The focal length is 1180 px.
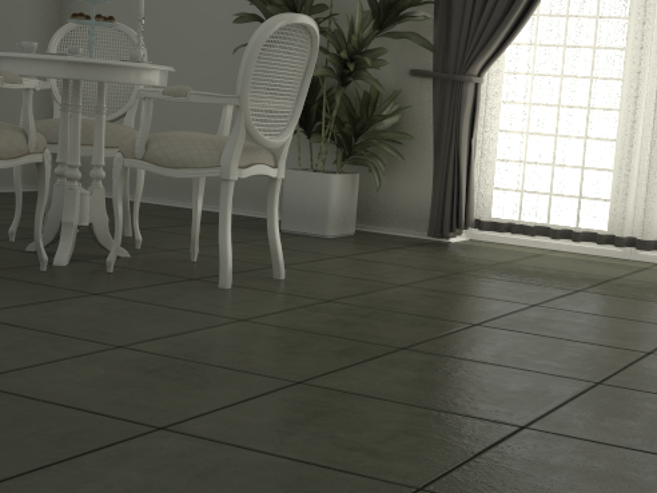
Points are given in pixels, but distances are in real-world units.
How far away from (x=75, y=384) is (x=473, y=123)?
397 cm

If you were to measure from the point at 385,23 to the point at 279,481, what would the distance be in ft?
15.0

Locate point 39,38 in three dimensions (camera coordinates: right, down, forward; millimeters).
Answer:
(-1928, -1392, 7949)

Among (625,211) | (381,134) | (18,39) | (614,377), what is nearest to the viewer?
(614,377)

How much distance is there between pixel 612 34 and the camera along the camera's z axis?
6231 mm

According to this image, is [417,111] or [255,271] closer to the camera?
[255,271]

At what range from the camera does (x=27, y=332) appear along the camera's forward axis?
3.46 metres

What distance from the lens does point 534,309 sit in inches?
179

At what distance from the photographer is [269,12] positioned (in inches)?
259

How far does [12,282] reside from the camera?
14.1ft

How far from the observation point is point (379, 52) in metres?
6.29

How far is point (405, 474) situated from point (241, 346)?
1201 mm

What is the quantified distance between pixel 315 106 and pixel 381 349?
3301mm

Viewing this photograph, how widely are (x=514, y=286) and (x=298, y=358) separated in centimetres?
200

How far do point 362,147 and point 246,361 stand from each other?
3.61 meters

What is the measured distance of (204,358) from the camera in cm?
327

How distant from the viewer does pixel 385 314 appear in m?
4.18

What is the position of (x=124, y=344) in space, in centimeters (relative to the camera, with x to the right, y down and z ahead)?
(-58, 28, 338)

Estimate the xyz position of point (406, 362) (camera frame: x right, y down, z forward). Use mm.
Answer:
(226, 335, 3400)

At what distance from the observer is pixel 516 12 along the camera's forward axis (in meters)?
6.19

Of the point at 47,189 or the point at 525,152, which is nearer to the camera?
the point at 47,189

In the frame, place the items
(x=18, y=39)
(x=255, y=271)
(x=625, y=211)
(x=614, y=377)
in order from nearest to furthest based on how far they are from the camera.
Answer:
(x=614, y=377) → (x=255, y=271) → (x=625, y=211) → (x=18, y=39)

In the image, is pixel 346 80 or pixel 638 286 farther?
pixel 346 80
